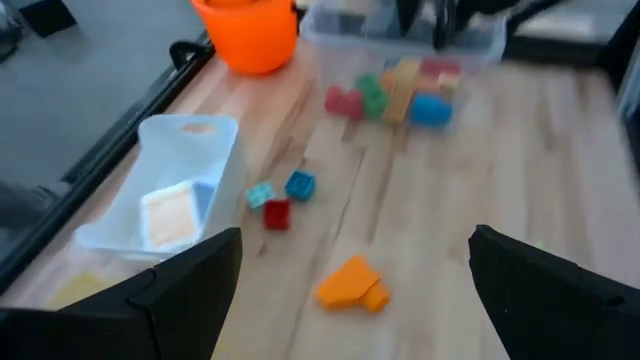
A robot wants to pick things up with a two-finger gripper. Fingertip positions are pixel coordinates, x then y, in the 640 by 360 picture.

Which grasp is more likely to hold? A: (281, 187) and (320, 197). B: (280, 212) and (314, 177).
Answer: A

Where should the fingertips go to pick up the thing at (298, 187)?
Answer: [[284, 183], [320, 195]]

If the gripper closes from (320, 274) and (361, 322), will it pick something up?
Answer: Yes

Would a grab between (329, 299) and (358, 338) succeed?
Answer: No

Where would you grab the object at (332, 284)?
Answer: [[311, 293], [393, 303]]

